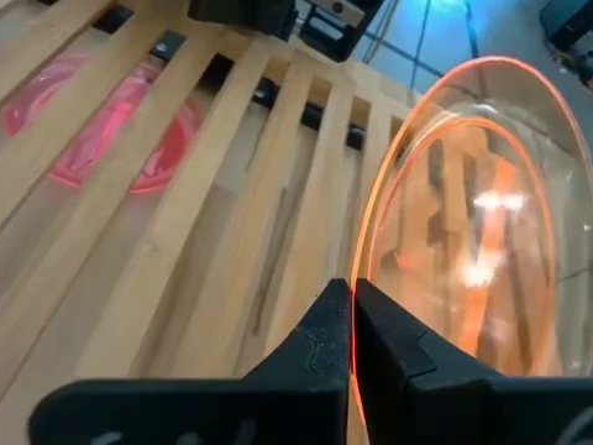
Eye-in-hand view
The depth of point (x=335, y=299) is 90 mm.
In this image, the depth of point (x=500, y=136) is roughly 159 mm.
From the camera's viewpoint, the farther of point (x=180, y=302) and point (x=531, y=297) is point (x=180, y=302).
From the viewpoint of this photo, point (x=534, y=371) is 163 mm away.
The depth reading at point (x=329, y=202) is 195 mm.
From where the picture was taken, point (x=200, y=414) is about 36 mm away.
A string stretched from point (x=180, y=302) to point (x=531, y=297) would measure 238 mm.
